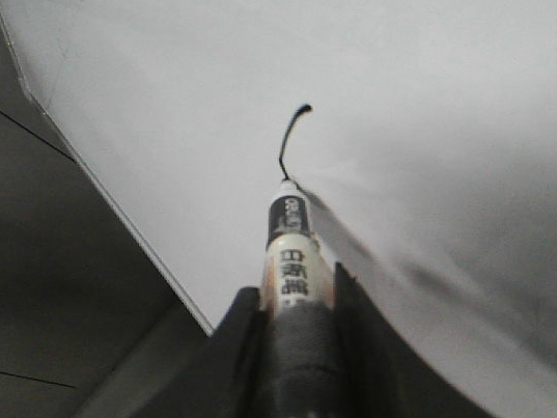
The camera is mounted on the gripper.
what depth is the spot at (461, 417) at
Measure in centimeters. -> 6.7cm
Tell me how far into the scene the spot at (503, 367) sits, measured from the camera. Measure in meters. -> 0.147m
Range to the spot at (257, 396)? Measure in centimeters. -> 7.5cm
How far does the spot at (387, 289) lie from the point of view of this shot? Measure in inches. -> 7.0in
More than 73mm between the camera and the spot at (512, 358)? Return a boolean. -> True
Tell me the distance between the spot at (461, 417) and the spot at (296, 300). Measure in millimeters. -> 43mm
